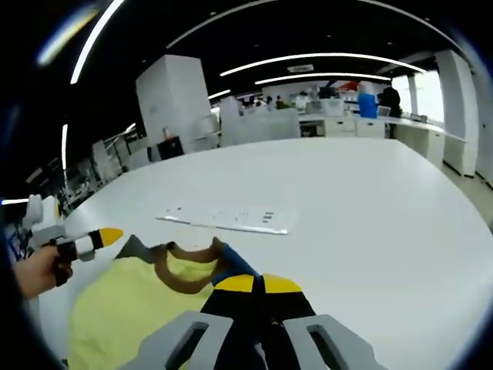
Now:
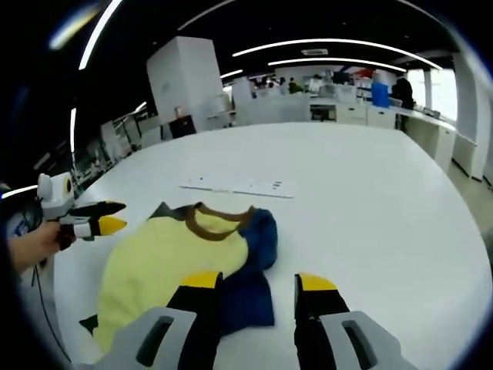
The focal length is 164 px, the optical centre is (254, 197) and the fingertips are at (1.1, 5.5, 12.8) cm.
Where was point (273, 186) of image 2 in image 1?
[263, 219]
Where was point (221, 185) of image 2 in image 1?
[201, 218]
